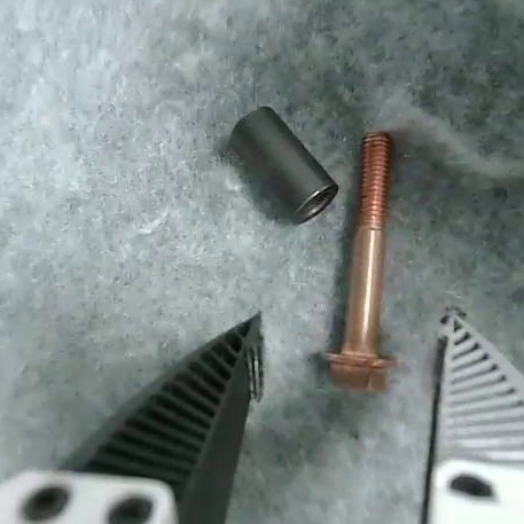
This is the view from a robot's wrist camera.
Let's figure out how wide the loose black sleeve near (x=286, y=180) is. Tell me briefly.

Something like 1.7 cm.

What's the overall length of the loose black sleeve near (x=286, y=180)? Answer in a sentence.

I'd say 3.6 cm.

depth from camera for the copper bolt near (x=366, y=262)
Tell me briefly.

Looks like 14.8 cm.

